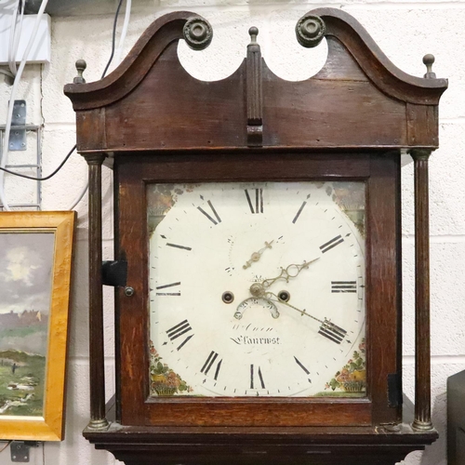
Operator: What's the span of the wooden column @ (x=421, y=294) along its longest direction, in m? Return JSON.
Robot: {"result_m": 0.432}
